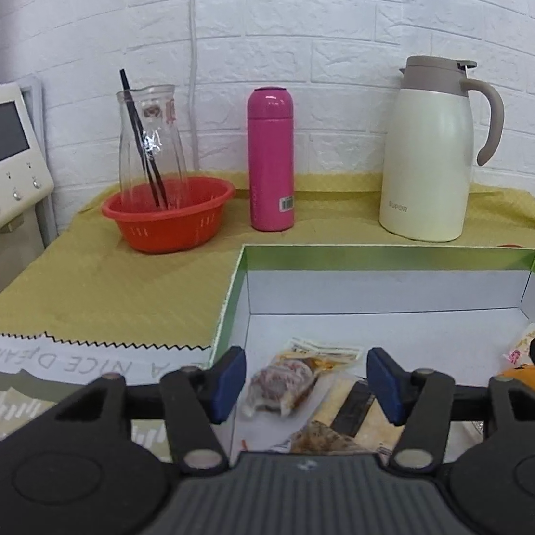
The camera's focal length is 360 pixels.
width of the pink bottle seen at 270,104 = 6cm
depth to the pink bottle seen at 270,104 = 43cm
